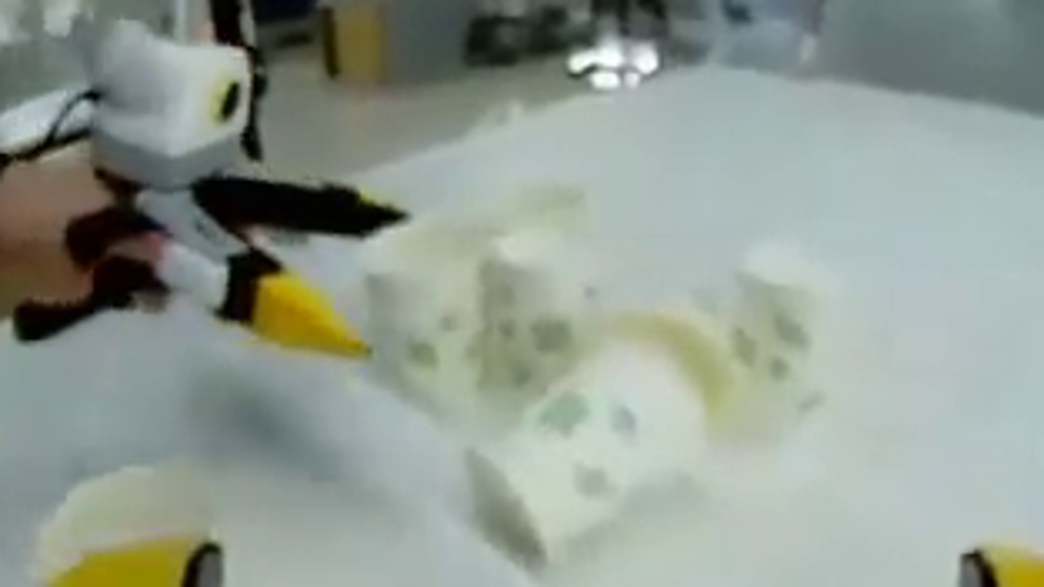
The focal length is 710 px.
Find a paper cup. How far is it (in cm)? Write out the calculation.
Location: (625, 425)
Opposite edges: (557, 385), (653, 488)
Apparent size = sqrt((653 - 557)^2 + (488 - 385)^2) = 141 px
Physical size ≈ 5.5 cm
Distance from the camera = focal length * physical size / apparent size = 710 * 5.5 / 141 = 27.7 cm
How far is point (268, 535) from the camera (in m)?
0.28
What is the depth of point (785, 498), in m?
0.29
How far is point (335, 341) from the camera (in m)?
0.26
